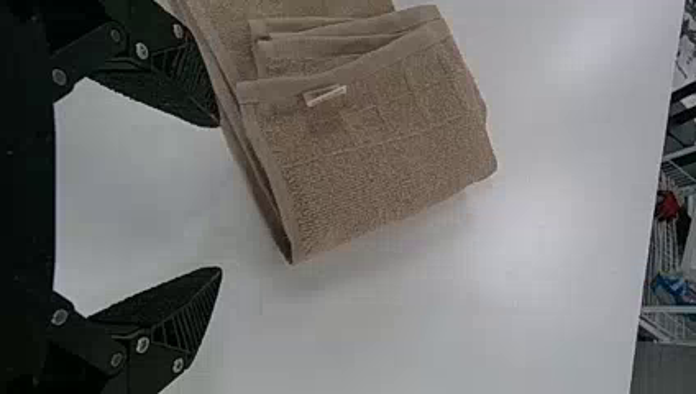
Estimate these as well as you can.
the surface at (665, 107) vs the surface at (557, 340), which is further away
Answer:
surface at (665, 107)
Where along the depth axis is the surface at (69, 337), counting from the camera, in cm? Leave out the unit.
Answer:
9.6
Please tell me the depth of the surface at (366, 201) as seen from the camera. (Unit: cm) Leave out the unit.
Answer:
24.2
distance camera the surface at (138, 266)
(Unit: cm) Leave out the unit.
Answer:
20.9
